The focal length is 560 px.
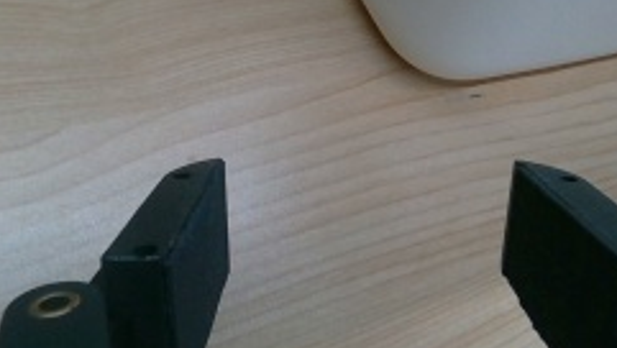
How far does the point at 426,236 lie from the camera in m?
0.189

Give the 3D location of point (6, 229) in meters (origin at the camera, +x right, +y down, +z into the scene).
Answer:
(-0.085, 0.015, 0.156)

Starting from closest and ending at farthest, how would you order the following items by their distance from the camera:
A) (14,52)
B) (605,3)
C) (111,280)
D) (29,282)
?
1. (111,280)
2. (29,282)
3. (14,52)
4. (605,3)

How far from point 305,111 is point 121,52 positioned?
0.221 ft

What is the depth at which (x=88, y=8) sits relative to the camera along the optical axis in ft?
0.648

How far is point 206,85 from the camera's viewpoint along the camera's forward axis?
0.639 ft

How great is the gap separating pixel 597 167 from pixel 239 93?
0.147 metres

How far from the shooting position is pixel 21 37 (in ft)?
0.607

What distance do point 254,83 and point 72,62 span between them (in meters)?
0.062

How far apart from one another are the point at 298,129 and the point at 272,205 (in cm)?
3.2

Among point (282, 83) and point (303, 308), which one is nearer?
point (303, 308)

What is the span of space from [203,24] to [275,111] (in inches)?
1.75

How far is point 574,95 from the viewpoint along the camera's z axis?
240 mm

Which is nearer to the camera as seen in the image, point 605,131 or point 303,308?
point 303,308

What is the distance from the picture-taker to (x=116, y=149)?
17.5 cm

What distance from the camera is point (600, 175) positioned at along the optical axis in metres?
0.222

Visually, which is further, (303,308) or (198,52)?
(198,52)

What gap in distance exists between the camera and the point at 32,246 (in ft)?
0.511

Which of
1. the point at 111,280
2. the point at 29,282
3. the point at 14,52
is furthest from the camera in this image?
the point at 14,52

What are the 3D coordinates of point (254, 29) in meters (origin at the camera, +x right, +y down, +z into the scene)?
(-0.021, -0.055, 0.212)

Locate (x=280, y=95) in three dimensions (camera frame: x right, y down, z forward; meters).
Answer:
(-0.010, -0.028, 0.201)

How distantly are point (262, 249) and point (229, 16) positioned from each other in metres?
0.094

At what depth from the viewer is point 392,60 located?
0.223 m
